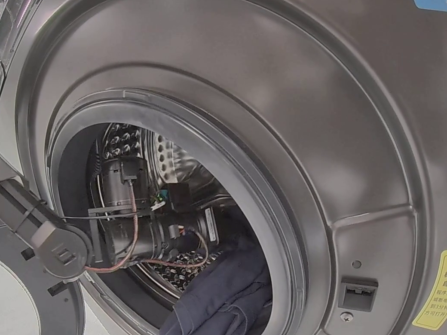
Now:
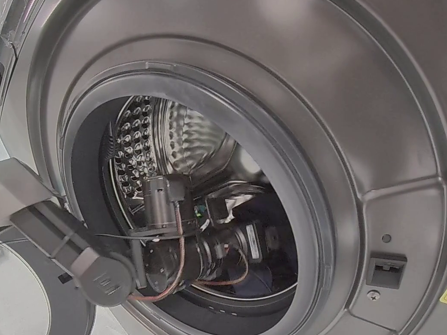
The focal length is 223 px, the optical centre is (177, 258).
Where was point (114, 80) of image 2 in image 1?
[95, 107]
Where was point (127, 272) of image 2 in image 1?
moved
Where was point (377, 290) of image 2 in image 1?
[349, 312]
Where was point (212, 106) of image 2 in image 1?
[184, 136]
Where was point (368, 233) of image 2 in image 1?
[338, 259]
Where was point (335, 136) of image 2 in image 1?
[304, 166]
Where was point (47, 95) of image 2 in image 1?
[35, 115]
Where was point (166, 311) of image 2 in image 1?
[153, 324]
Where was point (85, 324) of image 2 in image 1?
out of view
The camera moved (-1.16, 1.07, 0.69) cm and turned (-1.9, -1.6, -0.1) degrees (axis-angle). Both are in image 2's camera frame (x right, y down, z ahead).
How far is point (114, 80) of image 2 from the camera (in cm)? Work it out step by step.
Match in image 1: (95, 107)
Lens distortion: too large to triangulate
Depth ≈ 13.2 cm
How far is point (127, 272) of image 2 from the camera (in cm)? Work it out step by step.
Match in image 1: it moved, so can't triangulate
Depth ≈ 21.9 cm
